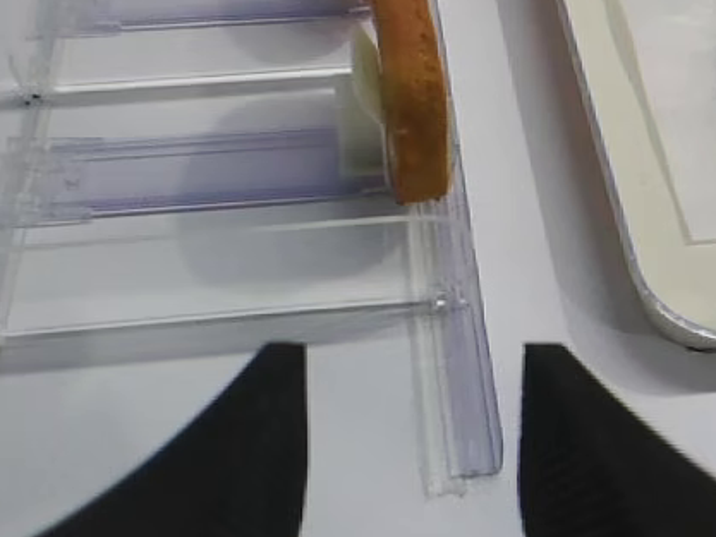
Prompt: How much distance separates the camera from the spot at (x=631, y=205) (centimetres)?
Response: 32.8

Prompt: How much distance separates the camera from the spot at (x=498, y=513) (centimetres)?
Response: 27.6

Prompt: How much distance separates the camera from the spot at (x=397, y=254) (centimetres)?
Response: 32.7

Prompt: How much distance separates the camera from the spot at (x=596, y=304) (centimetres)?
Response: 31.1

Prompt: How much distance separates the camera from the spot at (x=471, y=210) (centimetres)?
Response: 33.5

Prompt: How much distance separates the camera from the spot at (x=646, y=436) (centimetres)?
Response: 9.1

